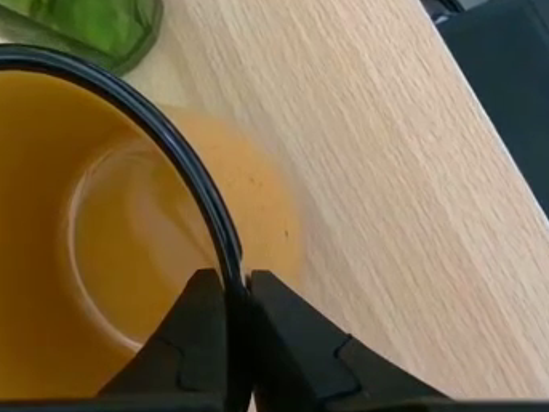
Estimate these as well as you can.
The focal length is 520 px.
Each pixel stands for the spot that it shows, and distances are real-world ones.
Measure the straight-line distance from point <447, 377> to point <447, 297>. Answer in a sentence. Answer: Taking depth into account, point <447, 377> and point <447, 297> are 29 millimetres apart.
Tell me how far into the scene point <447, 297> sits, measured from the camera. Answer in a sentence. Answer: Point <447, 297> sits 207 millimetres from the camera.
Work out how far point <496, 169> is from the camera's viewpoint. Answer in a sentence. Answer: Point <496, 169> sits 212 millimetres from the camera.
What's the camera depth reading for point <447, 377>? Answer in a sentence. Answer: In this image, the depth of point <447, 377> is roughly 203 millimetres.
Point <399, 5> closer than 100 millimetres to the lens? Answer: No
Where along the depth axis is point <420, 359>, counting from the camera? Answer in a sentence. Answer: The range from the camera to point <420, 359> is 205 millimetres.
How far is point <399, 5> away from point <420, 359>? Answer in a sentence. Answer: In the real scene, point <399, 5> and point <420, 359> are separated by 143 millimetres, point to point.
